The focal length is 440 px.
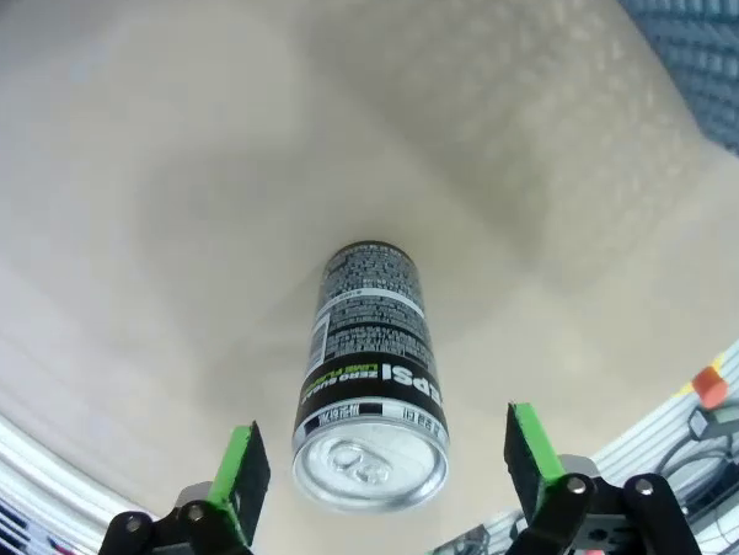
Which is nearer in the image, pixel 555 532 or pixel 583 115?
pixel 555 532

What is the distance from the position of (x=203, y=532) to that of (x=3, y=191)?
11.12 inches

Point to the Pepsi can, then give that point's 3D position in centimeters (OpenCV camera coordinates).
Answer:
(371, 367), at (0.1, 2.9, 14.0)

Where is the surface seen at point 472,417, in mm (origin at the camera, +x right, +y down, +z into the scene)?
(79, 106, 319)

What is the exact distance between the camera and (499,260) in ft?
0.848

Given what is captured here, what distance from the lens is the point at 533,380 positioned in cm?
30.3

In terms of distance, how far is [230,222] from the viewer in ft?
0.807

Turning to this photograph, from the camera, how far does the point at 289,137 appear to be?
0.224 meters

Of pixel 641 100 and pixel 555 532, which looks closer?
pixel 555 532

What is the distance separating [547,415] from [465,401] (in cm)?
7.4

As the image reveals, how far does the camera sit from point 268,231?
249 mm

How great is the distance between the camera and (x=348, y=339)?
15.4 centimetres

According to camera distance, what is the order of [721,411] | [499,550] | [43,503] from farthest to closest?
1. [499,550]
2. [721,411]
3. [43,503]

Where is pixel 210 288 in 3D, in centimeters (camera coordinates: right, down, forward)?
(-9.9, 0.6, 26.6)

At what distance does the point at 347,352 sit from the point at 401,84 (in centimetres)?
14.1

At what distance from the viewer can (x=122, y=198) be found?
0.237m

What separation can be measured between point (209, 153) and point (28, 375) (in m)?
0.272

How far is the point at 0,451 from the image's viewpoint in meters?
0.357
